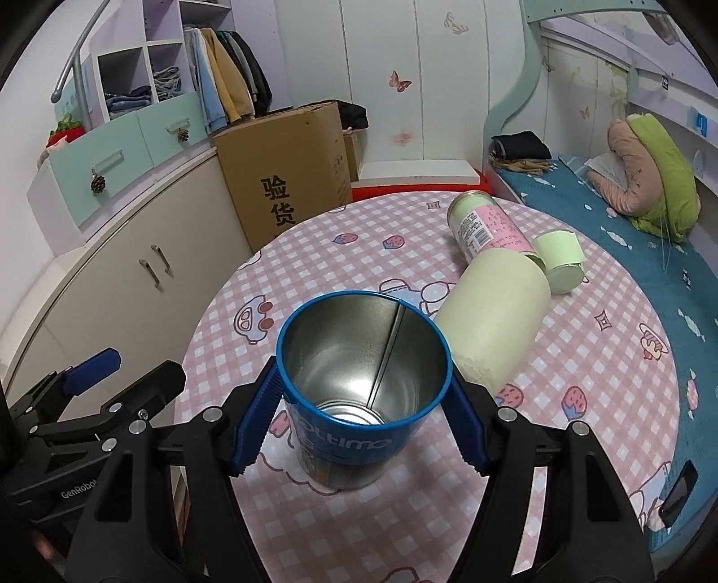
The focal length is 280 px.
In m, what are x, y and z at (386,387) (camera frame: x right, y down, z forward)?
(0.014, 0.052, 0.138)

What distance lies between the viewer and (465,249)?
272mm

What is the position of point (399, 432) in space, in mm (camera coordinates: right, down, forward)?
(14, 49, 84)

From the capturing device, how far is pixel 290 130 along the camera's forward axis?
832 millimetres

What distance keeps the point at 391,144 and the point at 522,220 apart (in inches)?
54.41

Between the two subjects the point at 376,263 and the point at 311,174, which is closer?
the point at 376,263

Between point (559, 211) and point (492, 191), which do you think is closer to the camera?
point (559, 211)

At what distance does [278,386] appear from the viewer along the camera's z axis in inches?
3.95

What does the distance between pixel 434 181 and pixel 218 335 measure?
1.33 m

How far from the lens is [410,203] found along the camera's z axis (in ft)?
1.43

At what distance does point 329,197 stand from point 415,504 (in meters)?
1.03

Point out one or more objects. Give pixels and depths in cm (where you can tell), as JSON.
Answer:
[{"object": "pink checked round table", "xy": [584, 359], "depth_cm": 18.9}, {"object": "bed", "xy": [628, 224]}, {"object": "blue metal cup", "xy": [359, 395], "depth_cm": 14.3}, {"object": "green lid", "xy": [561, 260], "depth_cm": 21.9}, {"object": "pale green cylinder", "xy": [494, 314], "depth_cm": 16.2}, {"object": "pink-labelled can", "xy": [485, 229], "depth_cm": 24.5}]

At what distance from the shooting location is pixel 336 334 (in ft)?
0.45

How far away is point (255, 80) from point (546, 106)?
170.5cm

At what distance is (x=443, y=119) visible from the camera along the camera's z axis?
4.434 feet

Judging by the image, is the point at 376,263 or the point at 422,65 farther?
the point at 422,65

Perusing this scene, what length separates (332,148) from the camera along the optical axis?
3.180 feet

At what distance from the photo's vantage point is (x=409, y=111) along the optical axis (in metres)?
1.35
